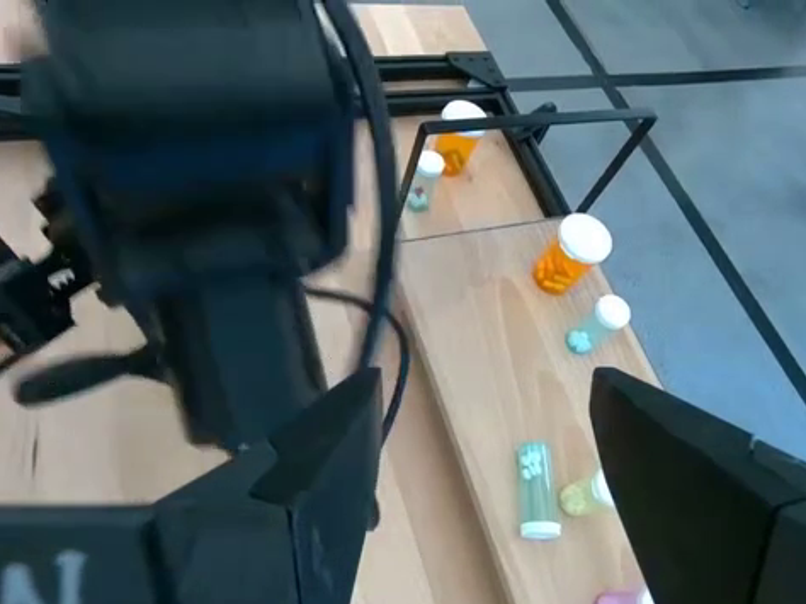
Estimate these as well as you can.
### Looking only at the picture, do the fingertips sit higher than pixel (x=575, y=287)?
no

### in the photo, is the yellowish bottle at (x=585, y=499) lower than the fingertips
yes

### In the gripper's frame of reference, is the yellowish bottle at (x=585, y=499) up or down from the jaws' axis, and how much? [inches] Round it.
9 down

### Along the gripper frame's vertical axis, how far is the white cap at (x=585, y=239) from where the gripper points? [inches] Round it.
2 down

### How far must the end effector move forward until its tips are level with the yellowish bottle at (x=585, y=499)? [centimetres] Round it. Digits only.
23

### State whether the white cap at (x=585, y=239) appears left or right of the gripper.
right

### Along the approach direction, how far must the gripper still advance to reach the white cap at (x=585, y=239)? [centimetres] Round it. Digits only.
34

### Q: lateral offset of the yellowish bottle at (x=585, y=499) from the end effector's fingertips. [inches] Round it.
4 right

